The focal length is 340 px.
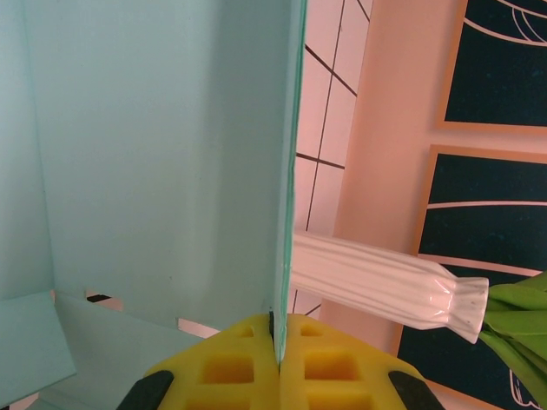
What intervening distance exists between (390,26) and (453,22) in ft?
0.263

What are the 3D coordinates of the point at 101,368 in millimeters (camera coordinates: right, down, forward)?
(-74, 70, 144)

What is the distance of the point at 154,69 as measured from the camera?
0.117 meters

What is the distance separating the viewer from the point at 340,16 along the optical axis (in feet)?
1.244

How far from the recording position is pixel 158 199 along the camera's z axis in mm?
123

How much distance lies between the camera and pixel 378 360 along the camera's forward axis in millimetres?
65

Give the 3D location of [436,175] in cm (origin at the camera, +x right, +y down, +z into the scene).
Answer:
(21.9, -4.0, 46.1)

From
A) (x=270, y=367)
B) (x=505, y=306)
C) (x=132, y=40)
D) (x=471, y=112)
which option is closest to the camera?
(x=270, y=367)

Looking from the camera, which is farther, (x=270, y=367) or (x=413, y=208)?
(x=413, y=208)

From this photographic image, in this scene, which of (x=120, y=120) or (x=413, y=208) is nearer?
(x=120, y=120)

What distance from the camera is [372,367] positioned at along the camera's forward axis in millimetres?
64

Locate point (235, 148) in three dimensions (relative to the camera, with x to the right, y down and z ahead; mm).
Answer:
(-12, -18, 109)

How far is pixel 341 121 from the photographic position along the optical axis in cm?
43.9

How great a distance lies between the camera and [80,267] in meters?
0.143

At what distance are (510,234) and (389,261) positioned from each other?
0.237m

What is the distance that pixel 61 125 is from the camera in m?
0.136

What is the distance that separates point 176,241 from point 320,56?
0.975 ft

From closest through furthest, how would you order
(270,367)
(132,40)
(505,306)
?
(270,367) → (132,40) → (505,306)

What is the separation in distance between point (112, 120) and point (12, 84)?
0.044 m

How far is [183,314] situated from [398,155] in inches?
16.80

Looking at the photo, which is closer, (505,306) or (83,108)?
(83,108)

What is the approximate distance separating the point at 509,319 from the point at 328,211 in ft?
0.794

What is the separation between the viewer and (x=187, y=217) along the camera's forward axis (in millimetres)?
119
